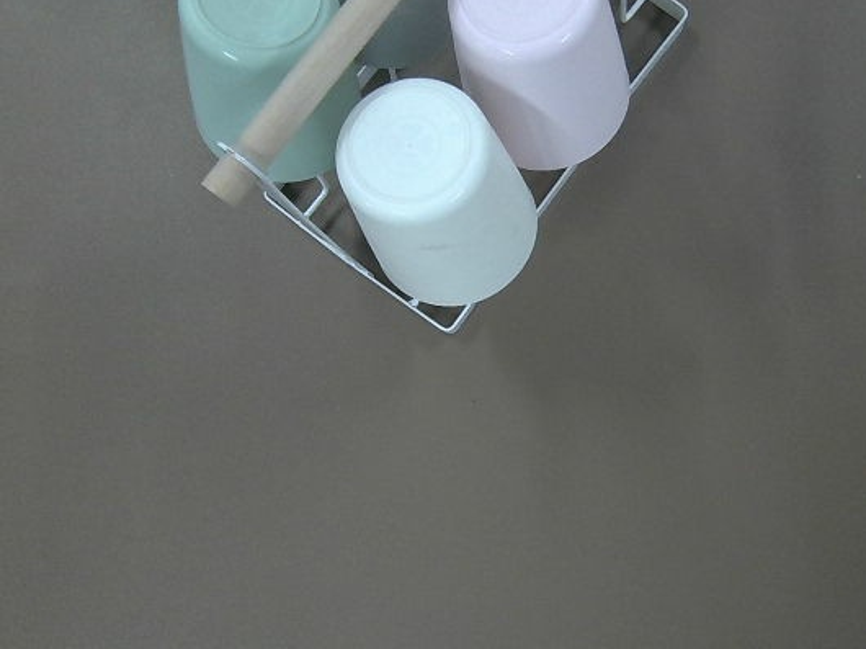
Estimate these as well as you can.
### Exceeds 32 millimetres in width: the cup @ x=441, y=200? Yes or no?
yes

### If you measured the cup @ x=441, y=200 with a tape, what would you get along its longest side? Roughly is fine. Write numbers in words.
ninety-seven millimetres

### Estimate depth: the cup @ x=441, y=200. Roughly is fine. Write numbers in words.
two hundred sixty-one millimetres

